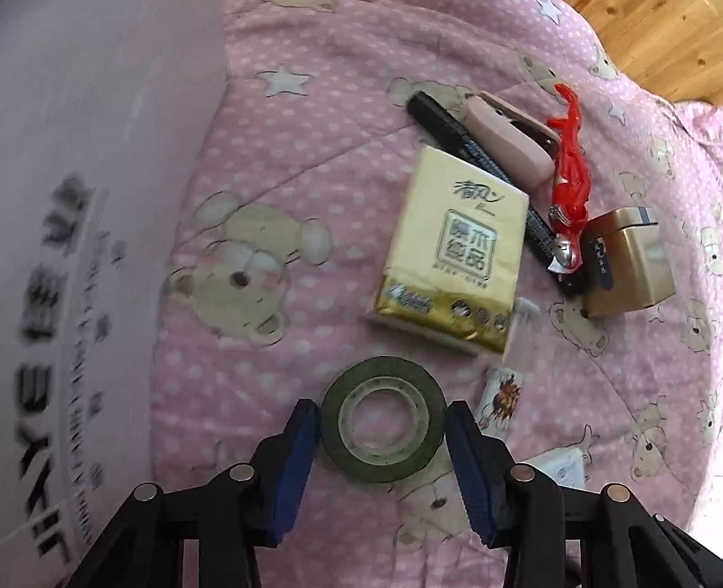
the point at (399, 502) distance from viewpoint (cm): 12
camera depth of the point at (659, 289) (cm): 12
the tape roll distance from lens (cm): 12
